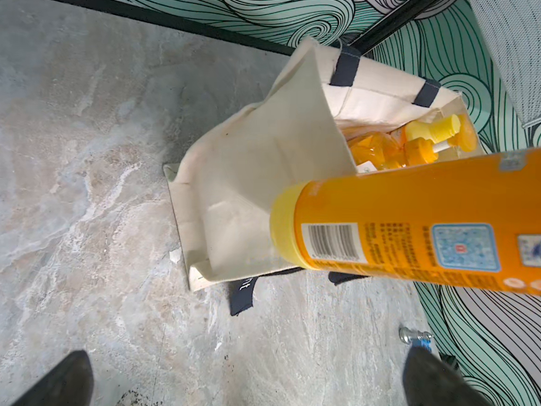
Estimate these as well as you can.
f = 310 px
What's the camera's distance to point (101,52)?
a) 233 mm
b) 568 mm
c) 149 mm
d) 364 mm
d

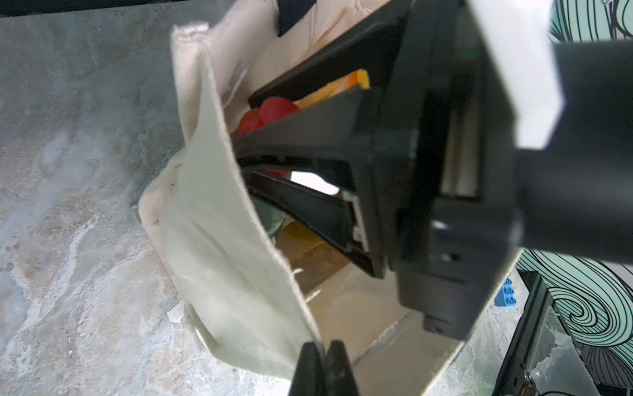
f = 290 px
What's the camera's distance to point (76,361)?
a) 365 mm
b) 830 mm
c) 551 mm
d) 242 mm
d

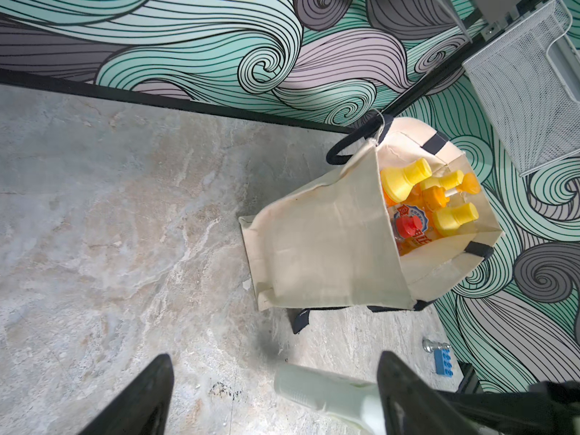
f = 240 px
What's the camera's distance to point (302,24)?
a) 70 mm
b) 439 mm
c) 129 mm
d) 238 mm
b

